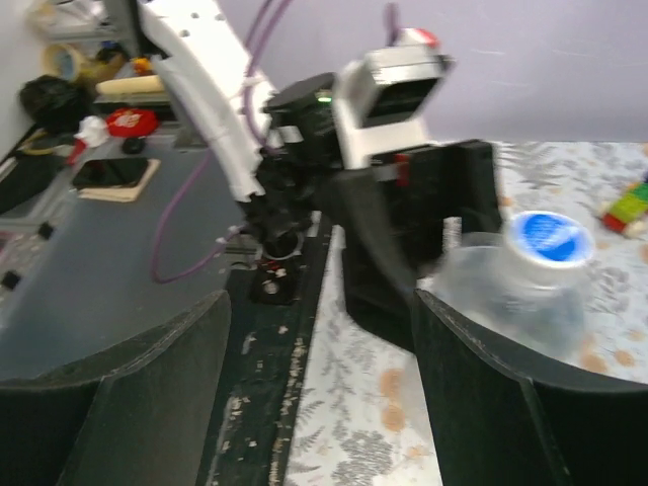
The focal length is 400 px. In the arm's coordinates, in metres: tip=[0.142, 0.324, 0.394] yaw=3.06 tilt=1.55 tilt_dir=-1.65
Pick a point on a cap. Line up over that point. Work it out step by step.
Cap: at (548, 245)
Where the gripper would land: (360, 473)
Gap right in the picture ≈ 0.087 m
Gap up in the picture ≈ 0.016 m
Picture right, in the arm's axes = (cos(yaw), sin(yaw)) = (cos(3.06), sin(3.06)) = (-0.997, 0.082)
Picture up, in the arm's axes = (-sin(yaw), cos(yaw)) = (-0.082, -0.997)
Move = gap right · picture right + gap up · picture up = 0.087 · (-0.997, 0.082) + 0.016 · (-0.082, -0.997) = (-0.088, -0.009) m
Goal = tip + move = (0.142, 0.324) + (-0.088, -0.009) = (0.054, 0.315) m
Length of the move = √((-0.088)² + (-0.009)²) = 0.088 m
Lined up already (within 0.02 m)? 0.088 ≥ 0.02, so no
